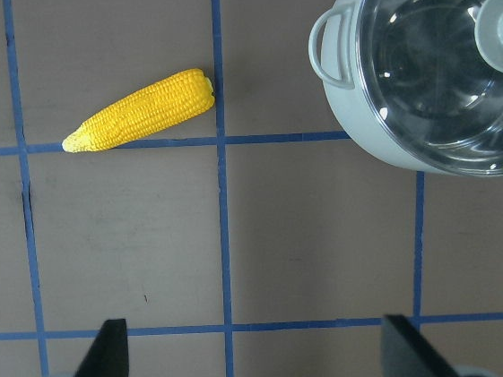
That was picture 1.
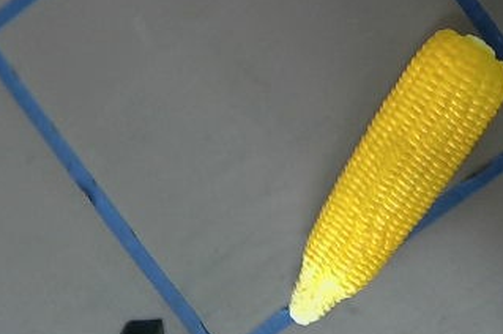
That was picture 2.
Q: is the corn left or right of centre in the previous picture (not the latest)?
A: left
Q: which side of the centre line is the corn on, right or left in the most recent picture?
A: right
